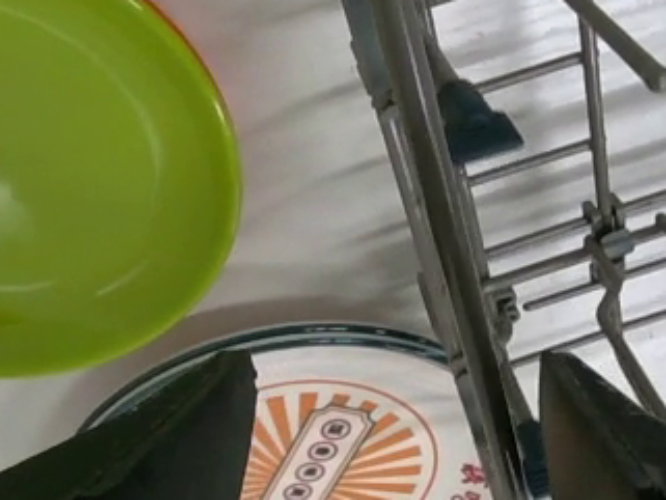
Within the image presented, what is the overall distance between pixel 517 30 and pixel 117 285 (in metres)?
0.156

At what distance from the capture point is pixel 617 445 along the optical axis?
3.62 inches

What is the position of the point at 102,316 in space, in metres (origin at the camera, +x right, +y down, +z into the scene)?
(-0.077, 0.023, 0.283)

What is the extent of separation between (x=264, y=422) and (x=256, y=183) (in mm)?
105

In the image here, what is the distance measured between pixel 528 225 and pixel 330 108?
0.299ft

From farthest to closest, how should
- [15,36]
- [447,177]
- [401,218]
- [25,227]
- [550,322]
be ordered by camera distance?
[550,322] → [401,218] → [25,227] → [15,36] → [447,177]

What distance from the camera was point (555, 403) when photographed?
0.123 m

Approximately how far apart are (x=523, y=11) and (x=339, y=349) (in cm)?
13.7

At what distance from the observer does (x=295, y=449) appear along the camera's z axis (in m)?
0.342

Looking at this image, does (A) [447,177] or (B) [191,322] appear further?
(B) [191,322]

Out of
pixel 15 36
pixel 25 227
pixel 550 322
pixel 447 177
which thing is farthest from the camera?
pixel 550 322

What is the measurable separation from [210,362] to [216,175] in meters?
0.125

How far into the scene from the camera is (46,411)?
0.325m

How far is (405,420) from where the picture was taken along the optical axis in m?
0.339

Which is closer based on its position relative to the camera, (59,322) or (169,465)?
(169,465)

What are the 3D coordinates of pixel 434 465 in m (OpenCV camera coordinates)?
(0.046, 0.097, 0.359)

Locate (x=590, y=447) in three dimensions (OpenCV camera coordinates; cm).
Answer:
(3.2, 2.4, 9.6)

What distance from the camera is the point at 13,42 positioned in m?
0.232

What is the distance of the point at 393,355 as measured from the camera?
30.9 centimetres

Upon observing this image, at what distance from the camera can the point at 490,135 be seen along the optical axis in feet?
0.456

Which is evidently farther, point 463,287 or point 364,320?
point 364,320

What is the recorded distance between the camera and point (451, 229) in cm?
10.5
